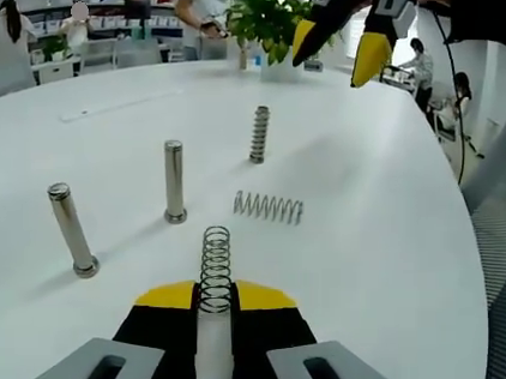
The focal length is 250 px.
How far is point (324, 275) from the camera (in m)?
0.138
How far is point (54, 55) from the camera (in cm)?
265.0
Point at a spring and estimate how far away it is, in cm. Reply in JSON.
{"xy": [258, 205], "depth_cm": 20.0}
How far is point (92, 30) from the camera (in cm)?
431.7
